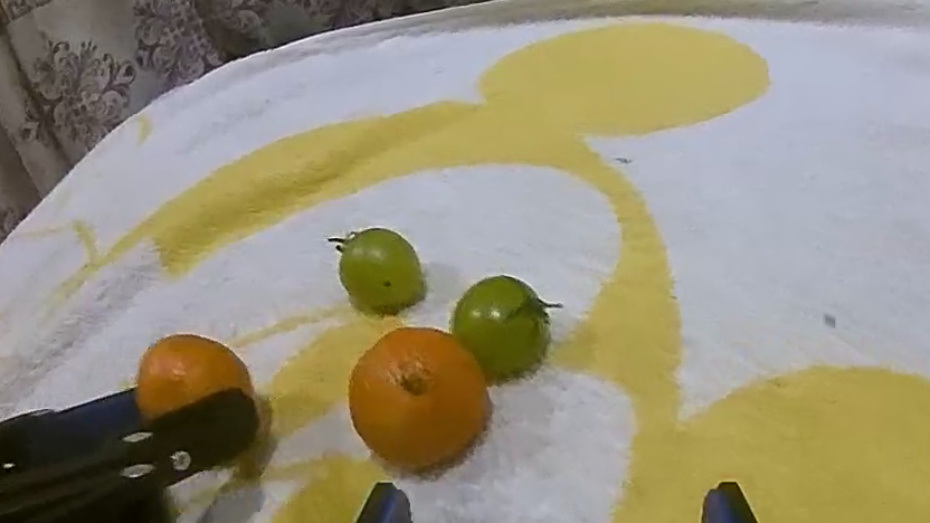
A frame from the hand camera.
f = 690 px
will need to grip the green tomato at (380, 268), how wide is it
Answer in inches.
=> Approximately 1.1 inches.
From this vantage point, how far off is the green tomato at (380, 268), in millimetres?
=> Looks like 233 millimetres.
